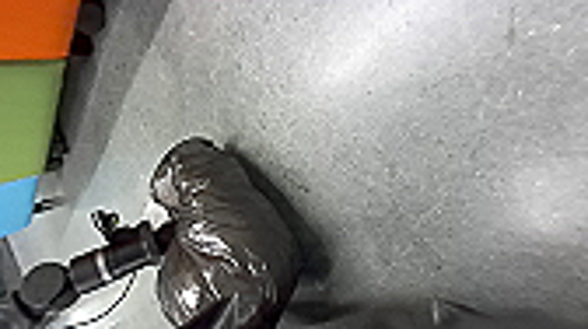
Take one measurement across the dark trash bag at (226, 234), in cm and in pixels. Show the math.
True span ≈ 15.6 cm
Opposite edges: (176, 234), (288, 234)
Span in pixels = 288 - 176 = 112 px
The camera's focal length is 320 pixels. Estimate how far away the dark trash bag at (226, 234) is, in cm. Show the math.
Depth = focal length · true span / span in pixels = 320 · 15.6 / 112 = 44.6 cm
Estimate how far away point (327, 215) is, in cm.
48.7
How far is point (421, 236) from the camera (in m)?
0.403
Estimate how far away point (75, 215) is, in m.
1.320
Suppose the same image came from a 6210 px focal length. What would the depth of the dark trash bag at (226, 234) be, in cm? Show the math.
Depth = focal length · true span / span in pixels = 6210 · 15.6 / 112 = 865.0 cm
